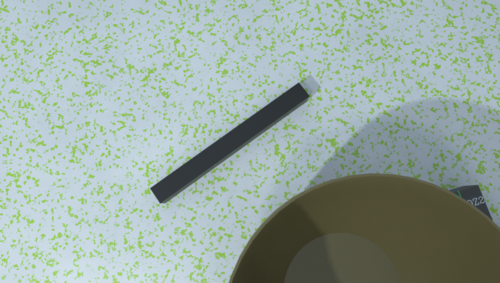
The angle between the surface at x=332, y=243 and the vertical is 90°.
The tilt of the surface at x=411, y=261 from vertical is 46°.
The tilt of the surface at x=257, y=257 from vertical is 29°.
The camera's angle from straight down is 10°.
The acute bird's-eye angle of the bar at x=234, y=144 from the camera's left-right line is 36°.
